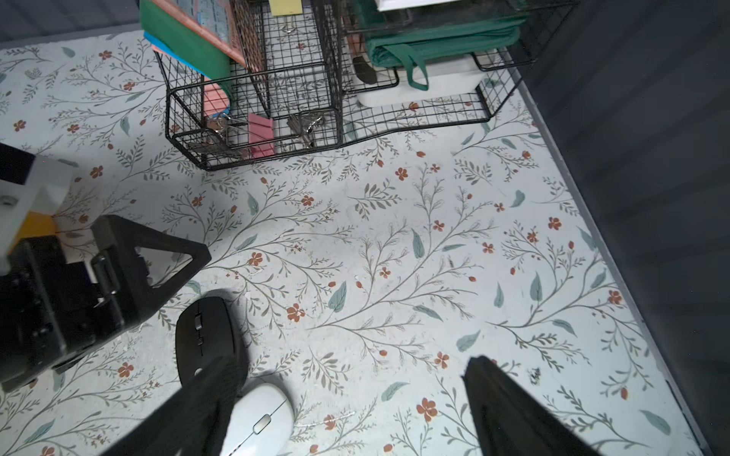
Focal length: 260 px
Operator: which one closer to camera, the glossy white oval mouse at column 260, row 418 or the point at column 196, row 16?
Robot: the glossy white oval mouse at column 260, row 418
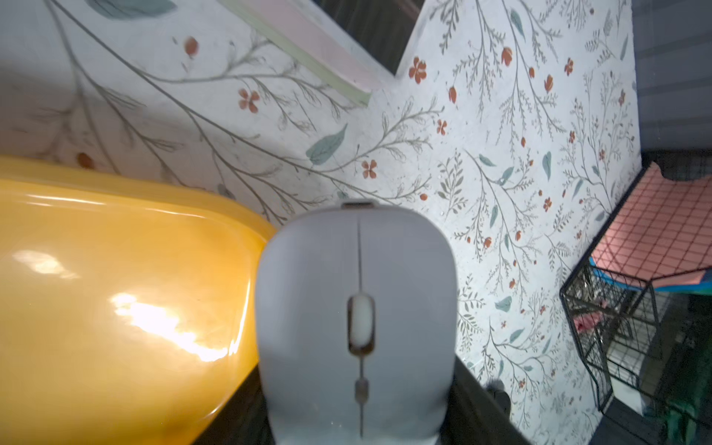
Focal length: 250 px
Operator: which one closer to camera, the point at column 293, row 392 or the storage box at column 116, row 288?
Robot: the point at column 293, row 392
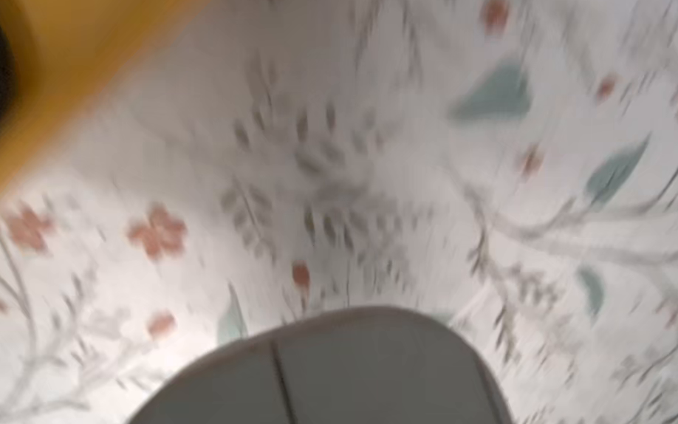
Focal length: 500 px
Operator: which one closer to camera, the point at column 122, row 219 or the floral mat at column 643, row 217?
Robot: the point at column 122, row 219
